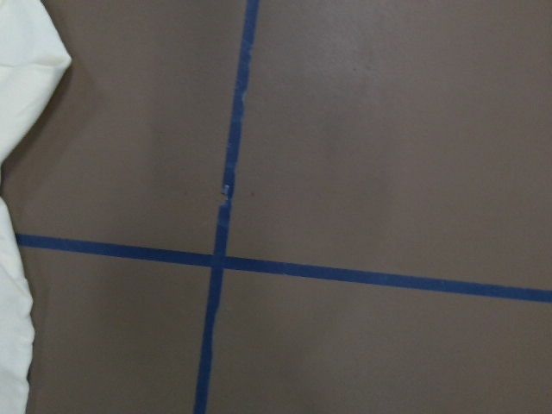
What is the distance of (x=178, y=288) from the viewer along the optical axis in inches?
12.67

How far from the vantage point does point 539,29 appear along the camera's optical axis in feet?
1.068

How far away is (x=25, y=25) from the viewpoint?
32.9 cm

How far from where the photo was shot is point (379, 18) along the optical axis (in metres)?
0.326

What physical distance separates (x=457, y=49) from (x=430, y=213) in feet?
0.446

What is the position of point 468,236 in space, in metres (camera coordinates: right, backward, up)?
(0.155, -0.322, -0.025)

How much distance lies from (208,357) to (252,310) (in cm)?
5.1

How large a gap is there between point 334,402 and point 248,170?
19.9cm

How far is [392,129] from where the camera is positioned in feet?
1.063

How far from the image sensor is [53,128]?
32.7 centimetres

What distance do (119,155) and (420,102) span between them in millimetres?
249

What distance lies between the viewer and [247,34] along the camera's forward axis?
12.87 inches

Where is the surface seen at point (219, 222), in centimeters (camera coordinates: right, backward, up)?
(-4.7, -32.3, -1.4)

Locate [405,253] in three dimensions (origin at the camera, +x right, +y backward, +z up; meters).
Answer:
(0.104, -0.322, -0.038)

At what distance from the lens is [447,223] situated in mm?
322

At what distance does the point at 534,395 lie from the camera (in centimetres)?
31.9

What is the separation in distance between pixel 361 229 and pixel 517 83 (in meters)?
0.175

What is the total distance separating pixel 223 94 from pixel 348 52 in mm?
107
